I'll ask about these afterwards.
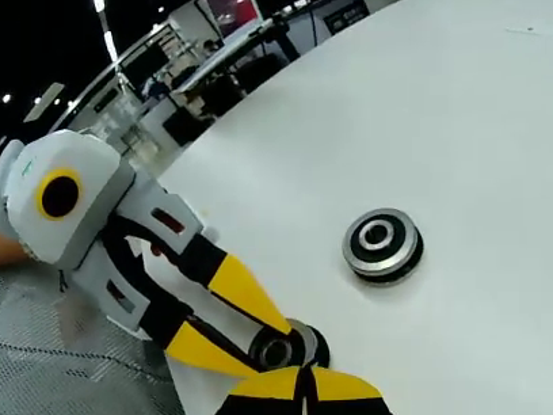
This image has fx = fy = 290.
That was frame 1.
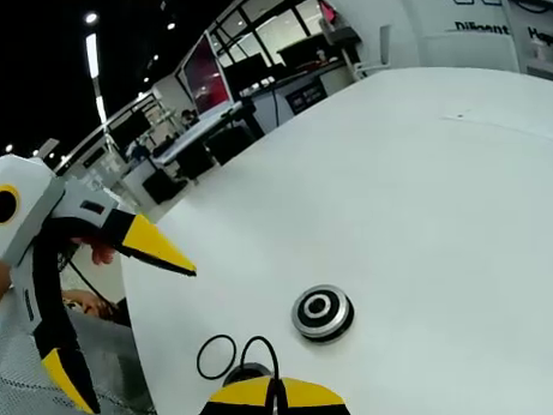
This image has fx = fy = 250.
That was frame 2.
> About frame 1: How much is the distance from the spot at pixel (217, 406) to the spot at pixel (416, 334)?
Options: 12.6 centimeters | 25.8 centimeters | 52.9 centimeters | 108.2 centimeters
12.6 centimeters
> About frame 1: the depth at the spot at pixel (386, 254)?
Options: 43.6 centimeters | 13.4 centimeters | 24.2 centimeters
13.4 centimeters
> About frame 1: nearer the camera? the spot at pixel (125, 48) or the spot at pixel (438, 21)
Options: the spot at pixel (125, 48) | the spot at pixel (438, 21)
the spot at pixel (438, 21)
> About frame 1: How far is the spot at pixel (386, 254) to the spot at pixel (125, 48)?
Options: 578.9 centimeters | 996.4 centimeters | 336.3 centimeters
578.9 centimeters
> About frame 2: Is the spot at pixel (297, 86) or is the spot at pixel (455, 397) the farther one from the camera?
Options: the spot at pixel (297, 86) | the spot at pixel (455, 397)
the spot at pixel (297, 86)
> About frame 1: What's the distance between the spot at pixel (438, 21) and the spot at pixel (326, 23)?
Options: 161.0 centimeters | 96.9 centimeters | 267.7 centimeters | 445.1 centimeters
161.0 centimeters
